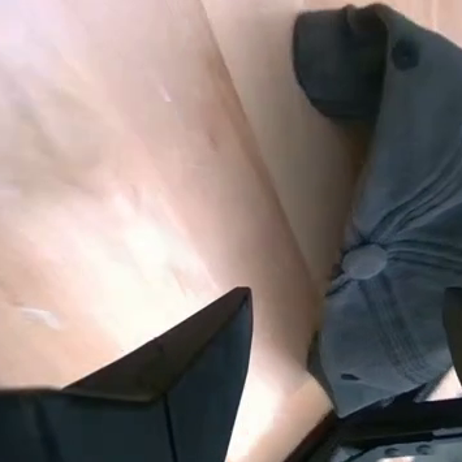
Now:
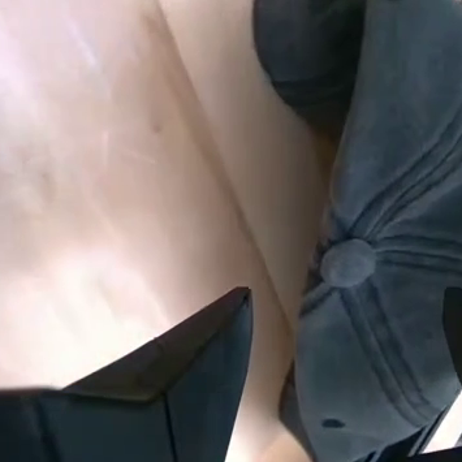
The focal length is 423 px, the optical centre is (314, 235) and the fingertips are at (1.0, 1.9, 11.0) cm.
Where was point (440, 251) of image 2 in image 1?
[441, 254]
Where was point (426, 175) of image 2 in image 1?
[428, 200]
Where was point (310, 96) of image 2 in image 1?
[341, 113]
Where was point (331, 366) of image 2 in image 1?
[348, 335]
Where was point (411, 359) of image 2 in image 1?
[414, 332]
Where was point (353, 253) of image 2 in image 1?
[369, 255]
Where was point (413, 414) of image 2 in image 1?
[415, 374]
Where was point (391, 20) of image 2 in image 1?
[404, 86]
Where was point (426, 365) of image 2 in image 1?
[426, 337]
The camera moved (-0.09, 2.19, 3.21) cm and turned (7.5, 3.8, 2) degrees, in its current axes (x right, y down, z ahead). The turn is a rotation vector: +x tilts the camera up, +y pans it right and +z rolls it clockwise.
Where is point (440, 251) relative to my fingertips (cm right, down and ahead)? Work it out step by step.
Same point in image 1: (441, 254)
Lens distortion: small
Without the rotation = (441, 254) rotated by (-7.5, -3.8, -2) degrees = (414, 305)
Shift in y = 305 - 251 = 54 px
Pixels from centre = 305 - 235 = 70 px
Depth = (focal length * move down - pixels from centre * move ahead) / shift = (423 * 2.19 - 70 * 3.21) / 54 = (926.37 - 224.7) / 54 = 701.67 / 54 = 13.0 cm
Right of the camera = (x - centre x) * depth / focal length = (440 - 314) * 13.0 / 423 = 3.9 cm
Down from the camera = (y - centre y) * depth / focal length = (251 - 235) * 13.0 / 423 = 0.5 cm
Offset = (right, down, depth) - fingertips = (3.9, 0.5, 13.0) - (1.0, 1.9, 11.0) = (2.9, -1.4, 2.0) cm
If I closed now, would that point be between the fingertips? no
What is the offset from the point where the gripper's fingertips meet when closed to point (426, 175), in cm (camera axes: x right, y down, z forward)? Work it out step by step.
Same point in image 1: (428, 200)
Lens distortion: small
Without the rotation = (428, 200) rotated by (-7.5, -3.8, -2) degrees = (398, 252)
Shift in y = 252 - 175 = 77 px
Pixels from centre = 252 - 235 = 17 px
Depth = (focal length * move down - pixels from centre * move ahead) / shift = (423 * 2.19 - 17 * 3.21) / 77 = (926.37 - 54.57) / 77 = 871.8 / 77 = 11.3 cm
Right of the camera = (x - centre x) * depth / focal length = (426 - 314) * 11.3 / 423 = 3.0 cm
Down from the camera = (y - centre y) * depth / focal length = (175 - 235) * 11.3 / 423 = -1.6 cm
Offset = (right, down, depth) - fingertips = (3.0, -1.6, 11.3) - (1.0, 1.9, 11.0) = (2.0, -3.5, 0.3) cm
If I closed now, would that point be between the fingertips? no
